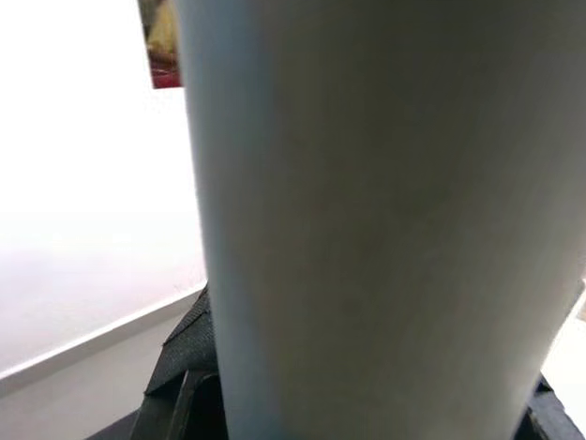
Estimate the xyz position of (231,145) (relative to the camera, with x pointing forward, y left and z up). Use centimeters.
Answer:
(5.7, 0.9, 1.1)

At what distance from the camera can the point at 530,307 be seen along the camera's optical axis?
6.0 centimetres

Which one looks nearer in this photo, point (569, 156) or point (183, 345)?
point (569, 156)

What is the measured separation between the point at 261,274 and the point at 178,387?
2.9cm

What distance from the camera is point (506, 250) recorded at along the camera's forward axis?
0.06 m

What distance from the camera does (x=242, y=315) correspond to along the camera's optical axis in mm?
65

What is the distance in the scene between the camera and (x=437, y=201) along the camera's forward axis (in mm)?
54

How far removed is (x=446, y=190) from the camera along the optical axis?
0.05 m

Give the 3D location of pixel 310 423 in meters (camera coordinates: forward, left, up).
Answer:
(0.068, -0.003, -0.036)

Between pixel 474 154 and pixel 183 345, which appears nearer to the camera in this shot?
pixel 474 154

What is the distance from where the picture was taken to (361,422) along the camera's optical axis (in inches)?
2.61

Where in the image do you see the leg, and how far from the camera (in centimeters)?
[368, 228], 5.5 centimeters

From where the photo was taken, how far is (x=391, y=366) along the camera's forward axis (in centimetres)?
6.1

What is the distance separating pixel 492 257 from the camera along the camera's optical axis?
0.06 metres

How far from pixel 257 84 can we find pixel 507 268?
4.6 cm

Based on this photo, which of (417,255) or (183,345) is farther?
(183,345)

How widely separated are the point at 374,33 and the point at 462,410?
62mm
